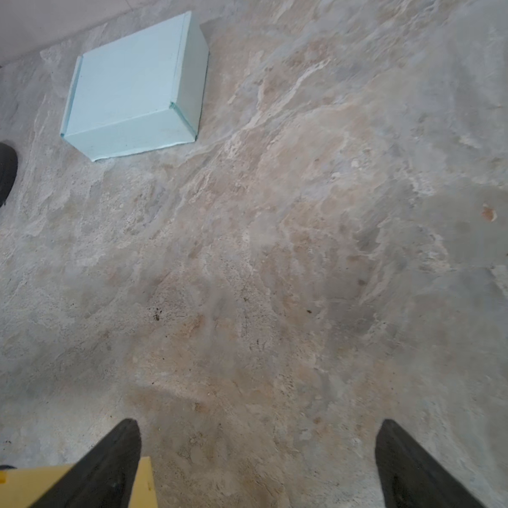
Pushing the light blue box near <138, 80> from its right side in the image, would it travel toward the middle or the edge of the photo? The edge.
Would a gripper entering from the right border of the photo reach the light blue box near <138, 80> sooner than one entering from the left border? No.
